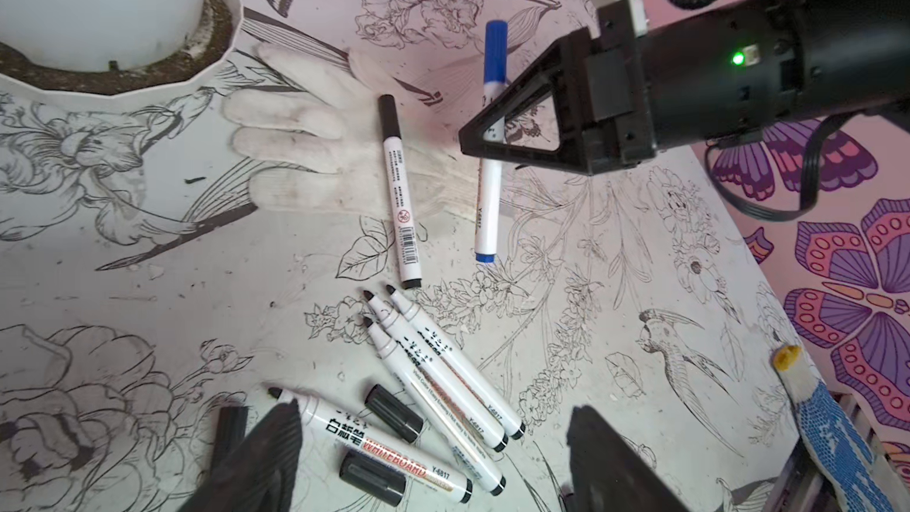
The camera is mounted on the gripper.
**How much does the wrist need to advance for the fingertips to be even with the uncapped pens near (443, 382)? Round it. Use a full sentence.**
The axial distance from the jaws to the uncapped pens near (443, 382) is 4in.

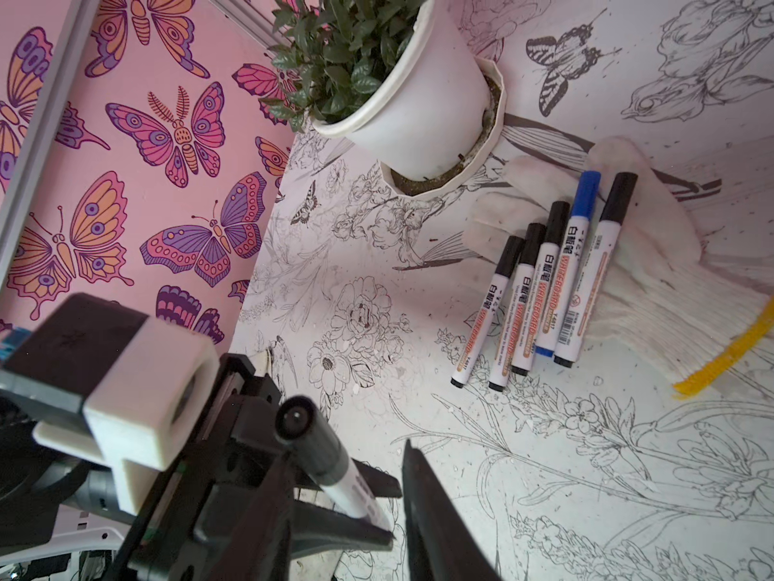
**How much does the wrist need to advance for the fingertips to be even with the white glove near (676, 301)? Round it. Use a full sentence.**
The axial distance from the jaws to the white glove near (676, 301) is 5in.

